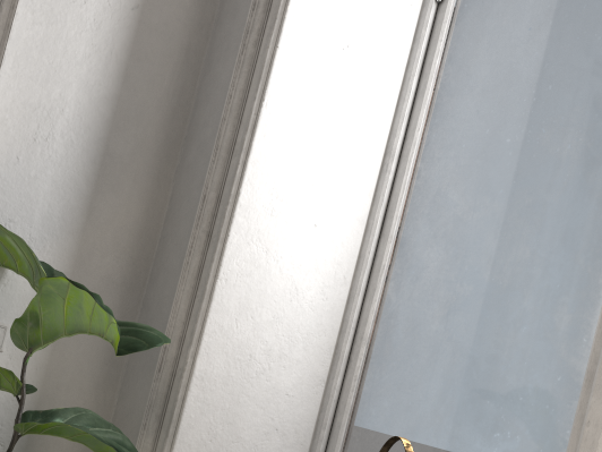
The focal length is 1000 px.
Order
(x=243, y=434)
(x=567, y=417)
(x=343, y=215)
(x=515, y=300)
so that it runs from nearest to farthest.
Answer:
1. (x=567, y=417)
2. (x=515, y=300)
3. (x=243, y=434)
4. (x=343, y=215)

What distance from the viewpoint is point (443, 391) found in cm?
264

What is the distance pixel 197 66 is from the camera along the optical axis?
10.00 feet

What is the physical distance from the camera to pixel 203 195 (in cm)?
277

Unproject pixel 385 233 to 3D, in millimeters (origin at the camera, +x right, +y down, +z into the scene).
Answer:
(242, 25, 2965)

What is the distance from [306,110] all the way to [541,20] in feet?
2.15

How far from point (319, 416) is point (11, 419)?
883mm

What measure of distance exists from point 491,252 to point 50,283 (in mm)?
1144

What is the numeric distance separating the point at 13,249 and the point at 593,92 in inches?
58.6

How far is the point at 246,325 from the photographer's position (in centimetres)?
274

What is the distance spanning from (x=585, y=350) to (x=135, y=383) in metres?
1.24

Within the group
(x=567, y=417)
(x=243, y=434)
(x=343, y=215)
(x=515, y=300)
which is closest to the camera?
(x=567, y=417)

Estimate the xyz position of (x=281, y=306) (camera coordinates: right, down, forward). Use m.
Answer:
(-0.06, 0.23, 2.81)

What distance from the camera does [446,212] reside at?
2.83 meters

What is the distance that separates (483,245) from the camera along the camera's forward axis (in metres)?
2.69

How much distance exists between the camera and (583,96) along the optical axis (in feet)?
8.49

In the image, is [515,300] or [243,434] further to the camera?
[243,434]

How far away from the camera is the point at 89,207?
2.84m

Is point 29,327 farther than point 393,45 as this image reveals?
No

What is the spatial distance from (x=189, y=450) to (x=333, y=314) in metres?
0.59

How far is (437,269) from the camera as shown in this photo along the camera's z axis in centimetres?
279

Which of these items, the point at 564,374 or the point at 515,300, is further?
the point at 515,300

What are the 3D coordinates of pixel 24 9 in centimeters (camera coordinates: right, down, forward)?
(-75, -59, 271)
